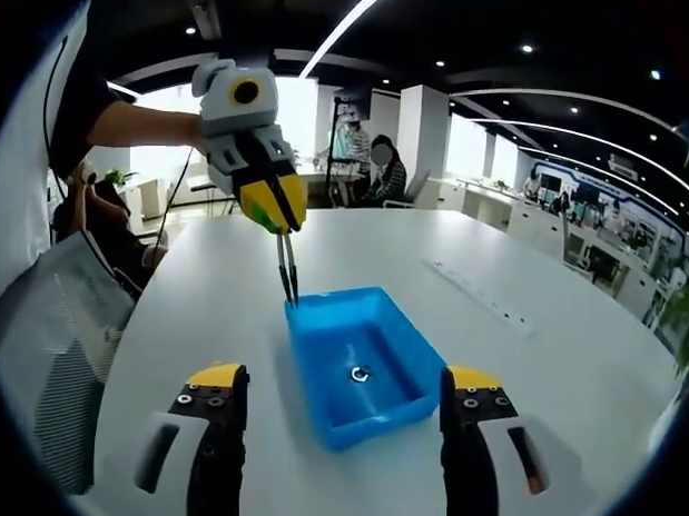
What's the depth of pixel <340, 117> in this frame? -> 71.4 inches.
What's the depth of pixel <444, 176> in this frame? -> 164.9 inches.
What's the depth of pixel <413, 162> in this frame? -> 149.0 inches.
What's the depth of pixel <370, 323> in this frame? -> 11.8 inches.
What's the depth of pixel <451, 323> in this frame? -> 12.4 inches.
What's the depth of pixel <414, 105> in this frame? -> 134.5 inches.
